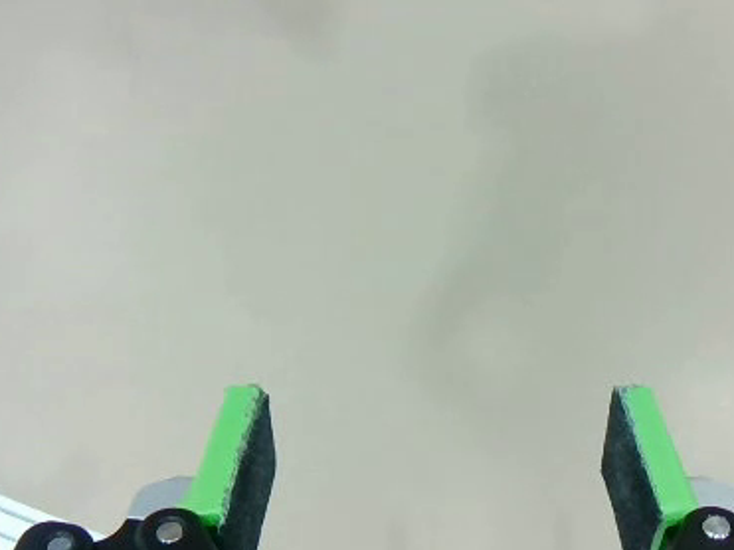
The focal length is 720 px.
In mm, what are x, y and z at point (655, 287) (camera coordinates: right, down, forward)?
(135, 7, 315)

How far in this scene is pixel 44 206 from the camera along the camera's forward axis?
32.6 cm

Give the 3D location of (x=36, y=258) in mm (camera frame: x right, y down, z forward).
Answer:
(-166, -7, 333)

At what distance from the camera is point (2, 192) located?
326mm

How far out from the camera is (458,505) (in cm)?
35.2

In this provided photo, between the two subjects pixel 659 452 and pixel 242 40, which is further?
pixel 242 40

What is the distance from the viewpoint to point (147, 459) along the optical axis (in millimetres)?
357

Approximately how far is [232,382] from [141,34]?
0.554ft

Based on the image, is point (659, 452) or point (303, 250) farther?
point (303, 250)

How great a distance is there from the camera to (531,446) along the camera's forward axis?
1.118 ft

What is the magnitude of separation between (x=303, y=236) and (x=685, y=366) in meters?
0.195

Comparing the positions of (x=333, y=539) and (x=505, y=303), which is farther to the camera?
(x=333, y=539)

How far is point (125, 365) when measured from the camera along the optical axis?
1.127 ft

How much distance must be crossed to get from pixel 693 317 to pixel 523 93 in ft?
0.446

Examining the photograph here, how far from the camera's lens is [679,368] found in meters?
0.325

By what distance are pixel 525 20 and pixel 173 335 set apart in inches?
8.59

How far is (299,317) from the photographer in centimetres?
33.0
